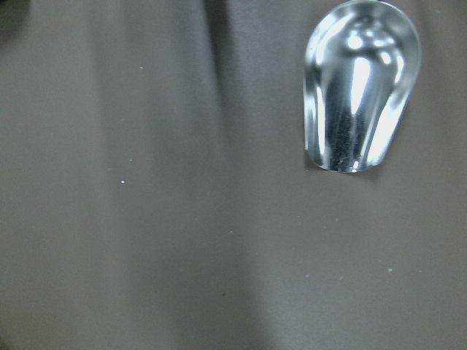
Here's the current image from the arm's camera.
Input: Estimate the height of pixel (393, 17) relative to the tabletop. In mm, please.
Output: 47
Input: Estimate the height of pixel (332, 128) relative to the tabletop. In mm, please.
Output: 24
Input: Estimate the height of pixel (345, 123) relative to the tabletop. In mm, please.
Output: 25
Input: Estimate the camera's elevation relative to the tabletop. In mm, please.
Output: 328
